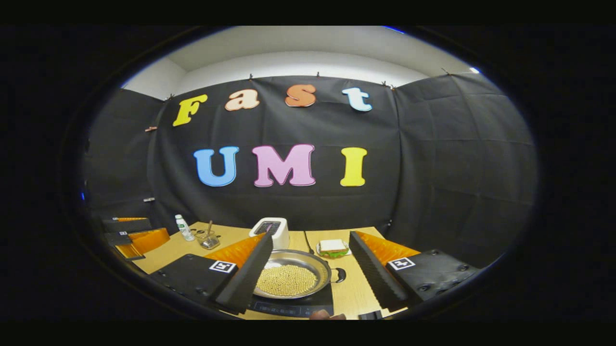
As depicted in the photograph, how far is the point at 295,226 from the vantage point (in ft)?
2.784

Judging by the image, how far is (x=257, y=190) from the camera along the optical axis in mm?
797

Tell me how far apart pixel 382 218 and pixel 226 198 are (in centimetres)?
102.8

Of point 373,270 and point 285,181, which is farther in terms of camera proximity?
point 285,181

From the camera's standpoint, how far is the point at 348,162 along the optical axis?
78.9 cm

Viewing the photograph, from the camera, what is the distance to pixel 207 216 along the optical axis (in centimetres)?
82.5

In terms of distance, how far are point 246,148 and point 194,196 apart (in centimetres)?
58.1

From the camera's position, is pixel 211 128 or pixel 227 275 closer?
pixel 227 275

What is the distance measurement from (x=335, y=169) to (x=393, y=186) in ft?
1.383

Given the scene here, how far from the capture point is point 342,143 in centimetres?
76.8

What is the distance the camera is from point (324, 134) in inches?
29.66

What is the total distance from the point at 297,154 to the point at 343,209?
446 mm

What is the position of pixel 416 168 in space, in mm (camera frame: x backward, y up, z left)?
(-735, 115, -702)

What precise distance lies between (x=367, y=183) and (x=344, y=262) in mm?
534

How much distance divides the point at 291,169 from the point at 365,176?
17.01 inches

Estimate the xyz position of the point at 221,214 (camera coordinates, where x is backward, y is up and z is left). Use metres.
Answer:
(-0.822, -0.224, 0.578)

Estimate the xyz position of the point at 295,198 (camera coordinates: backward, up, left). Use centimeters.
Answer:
(-81.4, -9.0, 7.1)

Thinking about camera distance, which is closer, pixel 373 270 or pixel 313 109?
pixel 373 270

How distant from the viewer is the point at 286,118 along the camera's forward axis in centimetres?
72.5

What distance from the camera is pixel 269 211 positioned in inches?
32.44

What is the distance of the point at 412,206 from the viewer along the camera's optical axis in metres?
0.771
